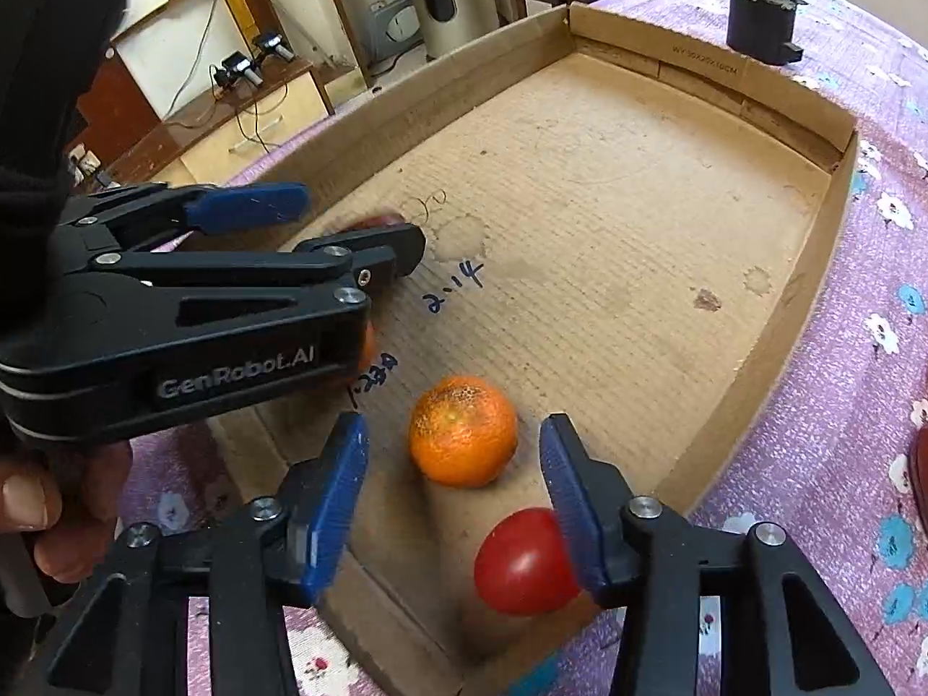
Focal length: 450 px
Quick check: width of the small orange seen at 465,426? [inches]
1.2 inches.

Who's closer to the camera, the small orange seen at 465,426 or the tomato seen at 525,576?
The tomato.

